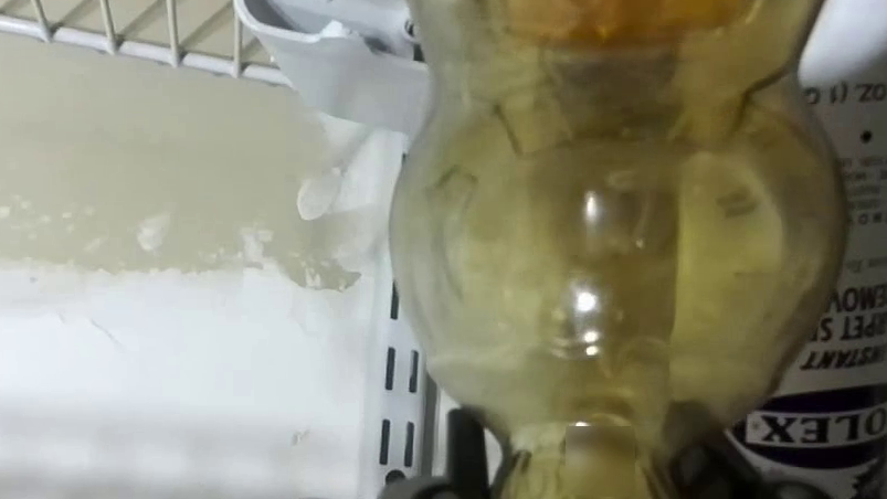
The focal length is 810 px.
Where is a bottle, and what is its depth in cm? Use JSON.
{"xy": [604, 253], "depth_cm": 13.2}
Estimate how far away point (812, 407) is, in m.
0.263
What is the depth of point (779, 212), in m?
0.135
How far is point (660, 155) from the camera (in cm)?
13.3
